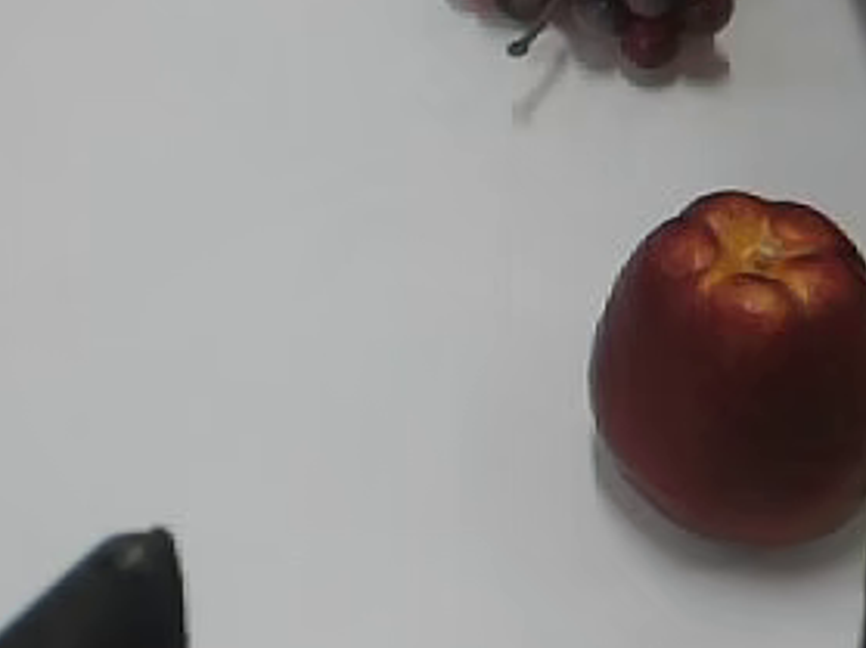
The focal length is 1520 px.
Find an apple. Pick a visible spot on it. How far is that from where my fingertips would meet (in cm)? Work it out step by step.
Where the fingertips would meet: pixel (516, 636), depth: about 12.0 cm
Apple: pixel (746, 376), depth: about 32.3 cm
Ahead = object depth - fingertip depth = 32.3 - 12.0 = 20.3 cm
Right of the fingertips: about 5.3 cm
Down from the fingertips: about -0.2 cm
Total distance = sqrt(ahead^2 + right^2 + down^2) = sqrt(20.3^2 + 5.3^2 + (-0.2)^2) = 21.0 cm
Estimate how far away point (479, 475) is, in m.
0.383
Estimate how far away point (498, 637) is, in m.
0.357
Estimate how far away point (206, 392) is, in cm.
39.5
